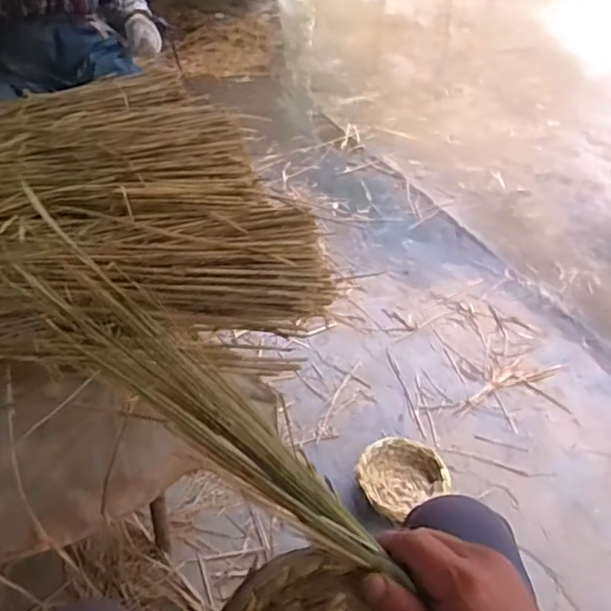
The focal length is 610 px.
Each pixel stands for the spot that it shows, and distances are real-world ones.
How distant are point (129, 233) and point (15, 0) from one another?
3.597ft

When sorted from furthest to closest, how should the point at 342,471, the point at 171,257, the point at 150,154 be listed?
the point at 342,471 > the point at 150,154 > the point at 171,257

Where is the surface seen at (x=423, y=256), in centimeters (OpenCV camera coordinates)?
(35.6, -14.9, 185.1)

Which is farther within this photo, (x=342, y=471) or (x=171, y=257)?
(x=342, y=471)

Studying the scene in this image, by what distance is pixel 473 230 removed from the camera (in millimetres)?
2047

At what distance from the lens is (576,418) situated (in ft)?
4.549

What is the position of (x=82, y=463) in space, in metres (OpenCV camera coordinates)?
(-0.292, 0.207, 0.801)

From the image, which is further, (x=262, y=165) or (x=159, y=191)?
(x=262, y=165)

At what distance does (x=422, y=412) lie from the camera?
4.604 ft

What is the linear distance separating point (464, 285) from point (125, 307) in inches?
47.44

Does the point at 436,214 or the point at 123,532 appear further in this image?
the point at 436,214

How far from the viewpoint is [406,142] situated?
2384mm

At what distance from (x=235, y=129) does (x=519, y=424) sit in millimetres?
902

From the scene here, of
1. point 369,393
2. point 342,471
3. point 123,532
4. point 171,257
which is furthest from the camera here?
point 369,393

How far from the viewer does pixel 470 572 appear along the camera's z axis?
1.242ft

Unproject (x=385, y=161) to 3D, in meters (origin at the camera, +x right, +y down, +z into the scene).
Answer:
(0.302, -0.543, 2.304)

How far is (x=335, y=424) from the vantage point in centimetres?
135.9

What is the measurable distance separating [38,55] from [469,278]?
4.268ft

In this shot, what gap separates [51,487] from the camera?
78.3cm

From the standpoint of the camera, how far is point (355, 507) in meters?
1.230

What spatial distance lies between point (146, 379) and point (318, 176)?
1.580 meters

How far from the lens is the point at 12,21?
59.49 inches

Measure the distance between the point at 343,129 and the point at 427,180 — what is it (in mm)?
519
